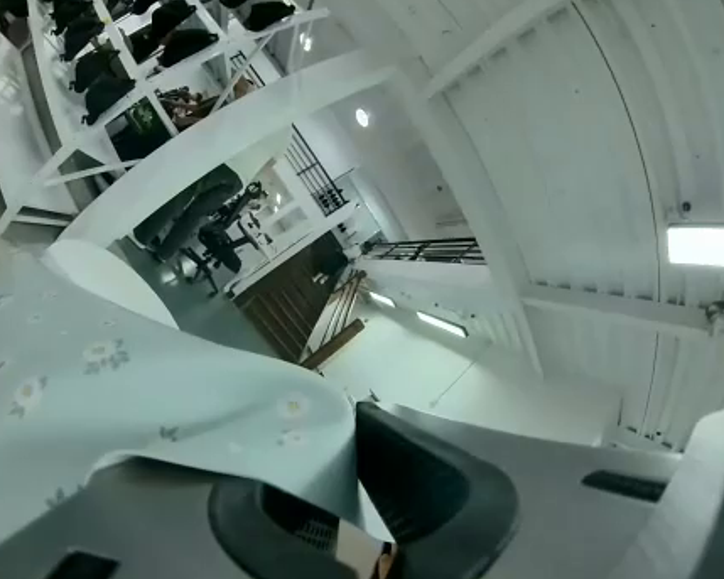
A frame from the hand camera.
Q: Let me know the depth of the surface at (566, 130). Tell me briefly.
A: I'd say 4.0 feet.
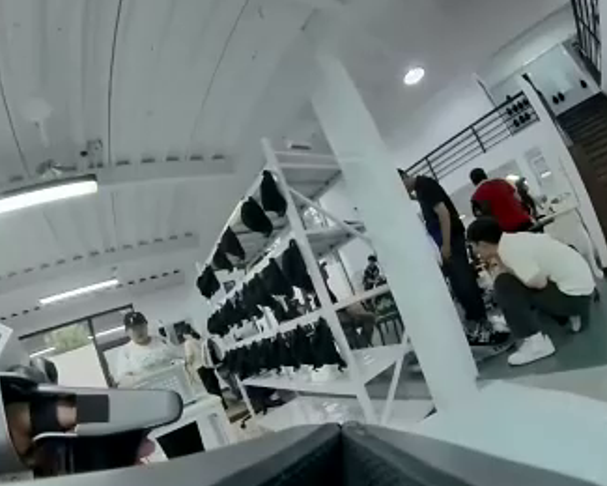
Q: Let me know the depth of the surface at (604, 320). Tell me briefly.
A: I'd say 3.7 feet.
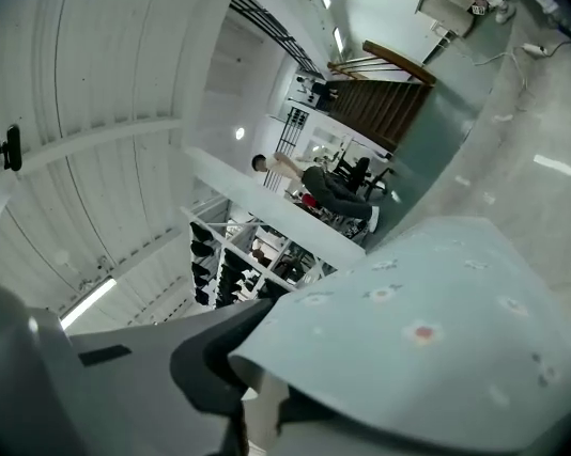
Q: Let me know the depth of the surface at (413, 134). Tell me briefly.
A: I'd say 5.8 feet.
